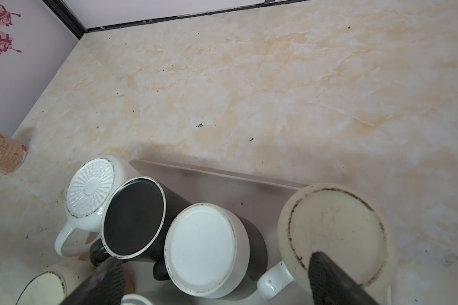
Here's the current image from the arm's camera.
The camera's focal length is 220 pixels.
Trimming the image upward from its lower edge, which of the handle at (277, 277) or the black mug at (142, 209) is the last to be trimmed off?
The black mug
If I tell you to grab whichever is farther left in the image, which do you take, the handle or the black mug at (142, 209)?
The black mug
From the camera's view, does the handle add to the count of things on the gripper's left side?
No
